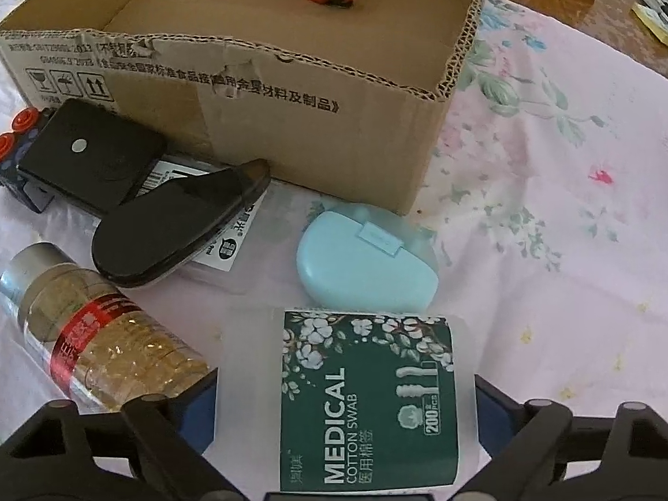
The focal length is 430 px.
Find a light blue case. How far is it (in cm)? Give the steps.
Pixel: (361, 258)
Opposite edges: (297, 255), (436, 261)
Apparent size = sqrt((436 - 297)^2 + (261 - 255)^2) = 139 px
Real size: about 5.7 cm
Depth = focal length * real size / apparent size = 430 * 5.7 / 139 = 17.6 cm
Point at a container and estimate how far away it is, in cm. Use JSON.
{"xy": [95, 341], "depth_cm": 12.5}
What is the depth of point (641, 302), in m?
0.194
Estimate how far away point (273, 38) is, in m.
0.228
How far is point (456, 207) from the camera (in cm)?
20.6
